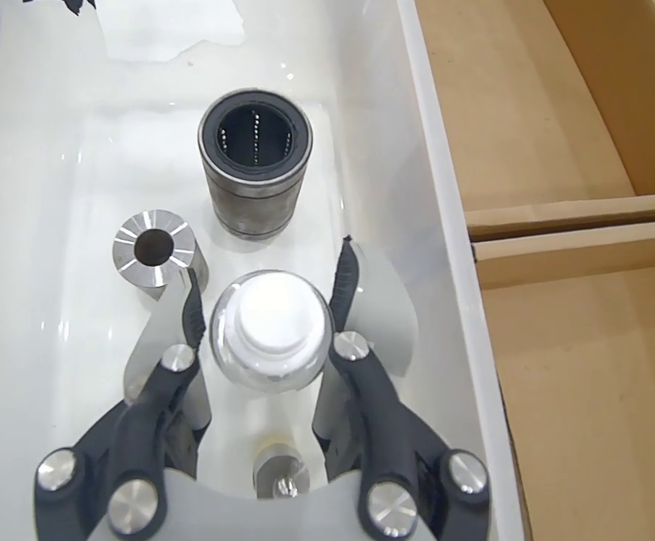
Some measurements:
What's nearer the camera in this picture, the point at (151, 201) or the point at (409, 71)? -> Pretty sure it's the point at (409, 71).
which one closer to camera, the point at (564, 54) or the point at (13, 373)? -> That's the point at (13, 373).
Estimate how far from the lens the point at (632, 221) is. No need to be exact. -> Close to 18 cm.
